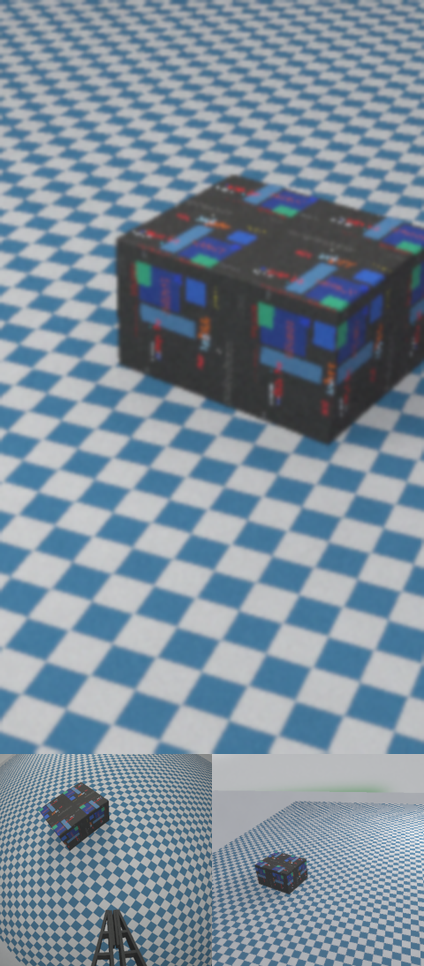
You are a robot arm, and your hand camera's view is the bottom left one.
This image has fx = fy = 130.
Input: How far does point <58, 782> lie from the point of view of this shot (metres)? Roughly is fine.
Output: 0.31
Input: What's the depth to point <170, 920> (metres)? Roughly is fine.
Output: 0.19
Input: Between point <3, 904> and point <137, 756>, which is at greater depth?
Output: point <137, 756>
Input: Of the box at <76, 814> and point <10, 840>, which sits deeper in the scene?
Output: point <10, 840>
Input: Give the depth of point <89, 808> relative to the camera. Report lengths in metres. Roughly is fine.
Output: 0.20
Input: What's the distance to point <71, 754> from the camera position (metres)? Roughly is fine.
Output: 0.37
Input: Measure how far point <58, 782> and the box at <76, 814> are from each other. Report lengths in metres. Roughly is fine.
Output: 0.21
